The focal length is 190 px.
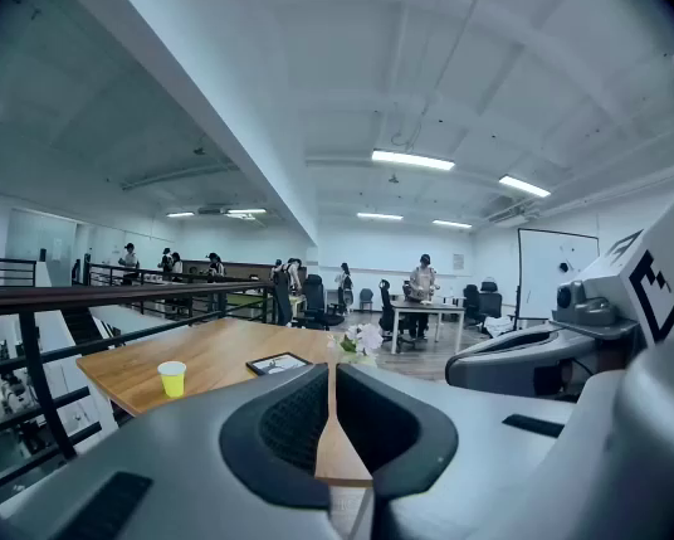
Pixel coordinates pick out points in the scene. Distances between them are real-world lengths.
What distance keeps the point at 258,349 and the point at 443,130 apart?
3.953 metres

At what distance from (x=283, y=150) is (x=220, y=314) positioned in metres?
2.335

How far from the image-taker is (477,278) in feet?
18.389

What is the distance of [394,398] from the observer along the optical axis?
0.062 meters

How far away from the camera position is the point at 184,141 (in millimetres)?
2555

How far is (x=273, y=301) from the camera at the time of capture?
2.698m

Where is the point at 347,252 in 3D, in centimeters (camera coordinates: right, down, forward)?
(34.6, -57.0, 609.3)

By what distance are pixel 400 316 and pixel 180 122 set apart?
16.010ft

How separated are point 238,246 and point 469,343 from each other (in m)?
6.828

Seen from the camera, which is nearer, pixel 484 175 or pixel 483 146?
pixel 483 146

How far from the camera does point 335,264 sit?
19.947 ft

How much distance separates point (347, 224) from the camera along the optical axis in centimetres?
615.9

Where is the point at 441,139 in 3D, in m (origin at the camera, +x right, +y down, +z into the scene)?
(1.895, -2.353, 2.804)

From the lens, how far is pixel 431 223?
5893 mm

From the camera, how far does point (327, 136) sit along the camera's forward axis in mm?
3071

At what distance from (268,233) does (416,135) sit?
193.05 inches

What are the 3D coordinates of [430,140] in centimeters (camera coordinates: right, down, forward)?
(171.1, -235.6, 289.7)

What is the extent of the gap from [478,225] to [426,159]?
467.4 centimetres

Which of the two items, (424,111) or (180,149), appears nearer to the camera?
(424,111)

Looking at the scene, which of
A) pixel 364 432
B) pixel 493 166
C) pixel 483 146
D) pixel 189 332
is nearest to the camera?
pixel 364 432

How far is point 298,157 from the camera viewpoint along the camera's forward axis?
3191 mm

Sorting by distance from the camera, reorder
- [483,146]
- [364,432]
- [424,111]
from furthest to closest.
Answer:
[483,146]
[424,111]
[364,432]

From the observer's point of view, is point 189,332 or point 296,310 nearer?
point 189,332
